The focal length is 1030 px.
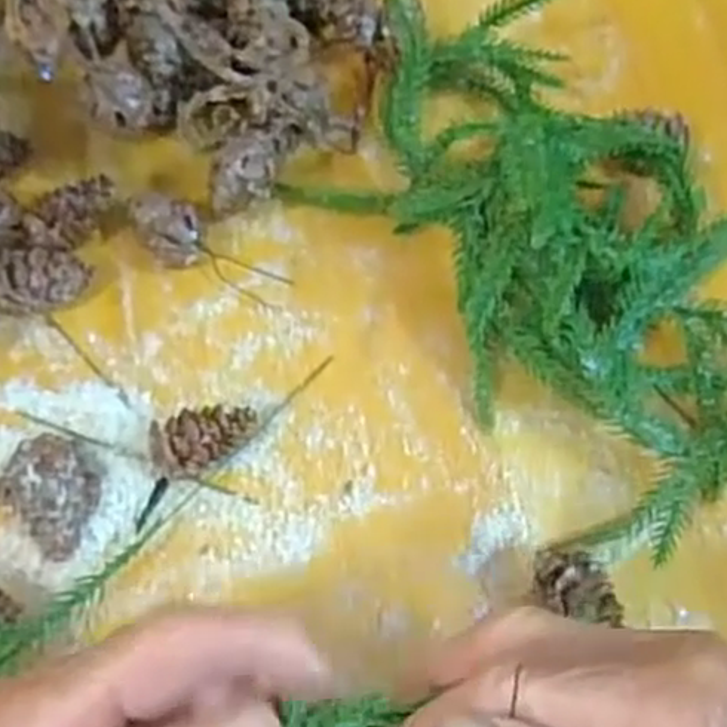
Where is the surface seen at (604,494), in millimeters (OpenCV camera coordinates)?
(83, 45, 344)

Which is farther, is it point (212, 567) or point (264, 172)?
point (264, 172)

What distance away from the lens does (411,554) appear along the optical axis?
341 millimetres

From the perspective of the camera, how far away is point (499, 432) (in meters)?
0.357

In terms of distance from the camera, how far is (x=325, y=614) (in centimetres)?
33.3

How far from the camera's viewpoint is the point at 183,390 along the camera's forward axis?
376 mm

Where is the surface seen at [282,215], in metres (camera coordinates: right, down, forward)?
(-0.030, -0.056, 0.404)

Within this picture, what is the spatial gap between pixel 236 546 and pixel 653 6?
28.5 cm

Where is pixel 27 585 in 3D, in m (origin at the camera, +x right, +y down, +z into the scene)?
(-0.111, 0.075, 0.348)

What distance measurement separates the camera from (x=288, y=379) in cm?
37.4

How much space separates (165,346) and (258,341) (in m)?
0.034

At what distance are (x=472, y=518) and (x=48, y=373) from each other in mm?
162

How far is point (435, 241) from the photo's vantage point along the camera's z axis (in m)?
0.397

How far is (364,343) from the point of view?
37.9 centimetres

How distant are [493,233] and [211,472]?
0.128m

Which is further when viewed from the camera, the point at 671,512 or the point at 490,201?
the point at 490,201

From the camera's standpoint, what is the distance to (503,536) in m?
0.340

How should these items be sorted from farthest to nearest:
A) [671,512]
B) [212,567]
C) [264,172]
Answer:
[264,172]
[212,567]
[671,512]

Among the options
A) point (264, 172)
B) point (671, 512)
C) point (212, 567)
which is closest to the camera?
point (671, 512)

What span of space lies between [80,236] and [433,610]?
19.2 centimetres

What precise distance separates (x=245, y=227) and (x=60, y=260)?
0.068m

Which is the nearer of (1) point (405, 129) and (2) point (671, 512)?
(2) point (671, 512)

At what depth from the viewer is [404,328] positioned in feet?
1.249
